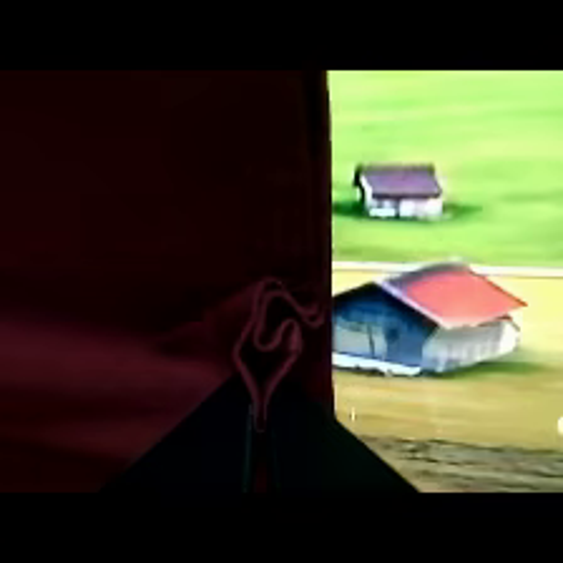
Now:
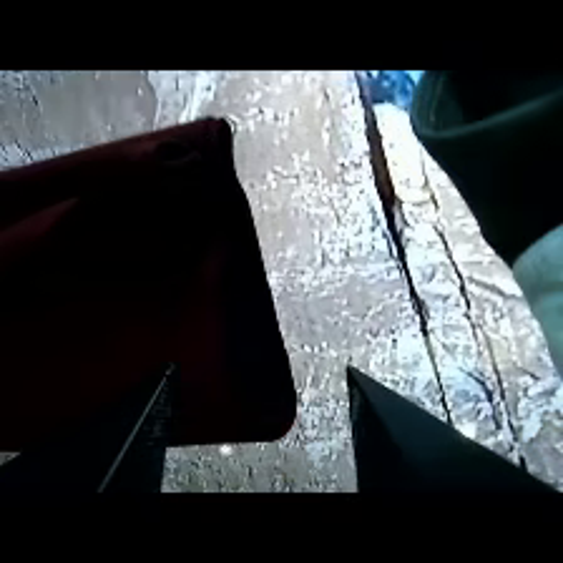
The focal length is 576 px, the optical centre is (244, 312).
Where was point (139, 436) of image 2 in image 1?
on the gripper
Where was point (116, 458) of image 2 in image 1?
on the gripper
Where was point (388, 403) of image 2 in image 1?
on the gripper
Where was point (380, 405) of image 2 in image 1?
on the gripper
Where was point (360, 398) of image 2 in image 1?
on the gripper
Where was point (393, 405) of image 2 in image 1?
on the gripper
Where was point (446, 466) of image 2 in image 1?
on the gripper
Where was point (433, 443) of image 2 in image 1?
on the gripper
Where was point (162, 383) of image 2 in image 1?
on the gripper
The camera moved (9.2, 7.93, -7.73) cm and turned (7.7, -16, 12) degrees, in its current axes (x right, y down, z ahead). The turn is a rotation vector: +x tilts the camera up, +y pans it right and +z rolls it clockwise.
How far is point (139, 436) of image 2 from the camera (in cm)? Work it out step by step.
Same point in image 1: it moves with the camera, so can't triangulate
Estimated depth ≈ 13.0 cm
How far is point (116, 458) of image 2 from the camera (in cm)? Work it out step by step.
Same point in image 1: it moves with the camera, so can't triangulate
Estimated depth ≈ 11.6 cm
